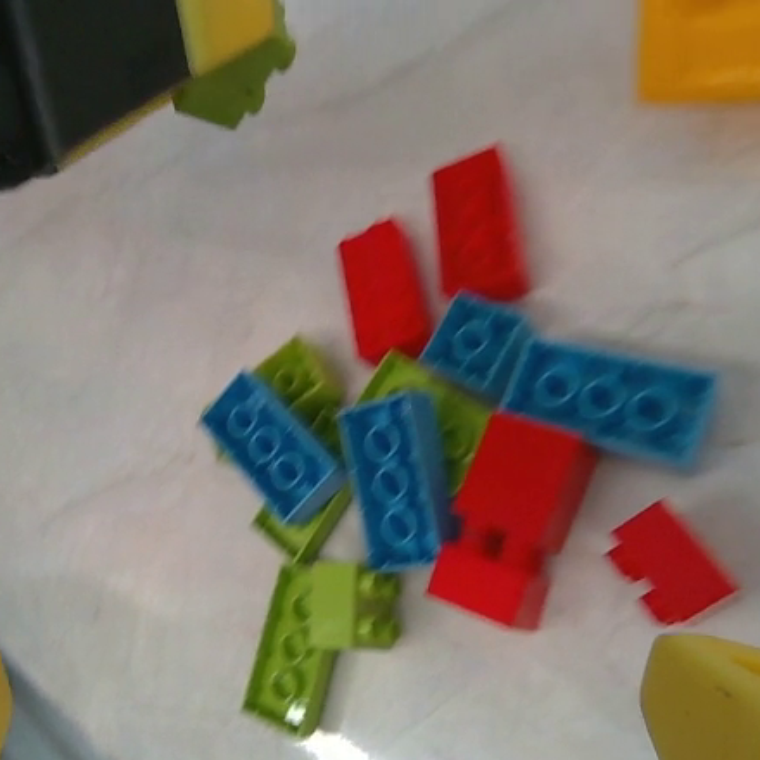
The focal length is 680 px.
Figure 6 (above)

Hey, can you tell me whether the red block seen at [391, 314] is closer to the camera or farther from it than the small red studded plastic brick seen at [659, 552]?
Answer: farther
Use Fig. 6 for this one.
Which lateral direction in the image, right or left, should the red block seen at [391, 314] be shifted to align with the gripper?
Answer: left
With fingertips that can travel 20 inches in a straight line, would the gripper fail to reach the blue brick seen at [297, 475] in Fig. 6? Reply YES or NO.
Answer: NO
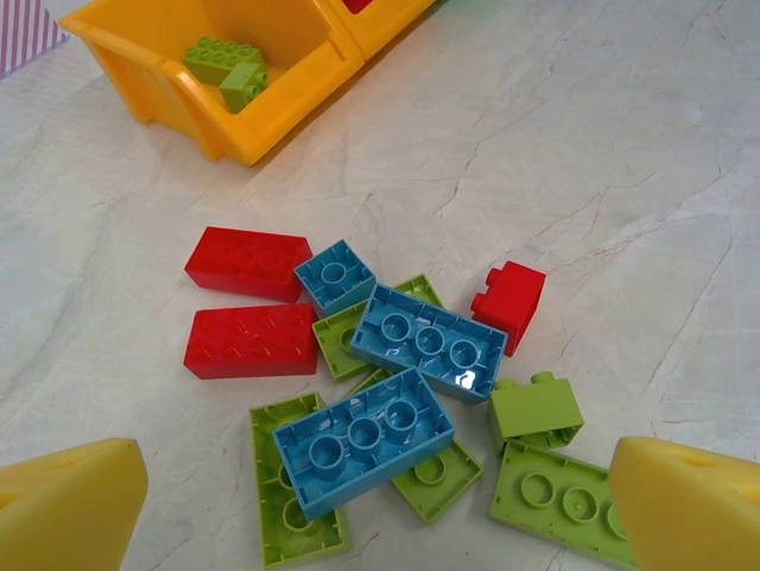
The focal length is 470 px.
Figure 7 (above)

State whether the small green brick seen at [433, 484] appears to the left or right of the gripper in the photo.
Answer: right
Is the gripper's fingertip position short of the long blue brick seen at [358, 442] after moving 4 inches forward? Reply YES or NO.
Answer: NO
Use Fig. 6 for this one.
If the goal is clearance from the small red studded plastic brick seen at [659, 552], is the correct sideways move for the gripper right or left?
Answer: left
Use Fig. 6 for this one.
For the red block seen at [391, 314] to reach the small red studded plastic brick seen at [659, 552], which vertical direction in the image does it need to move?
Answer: down
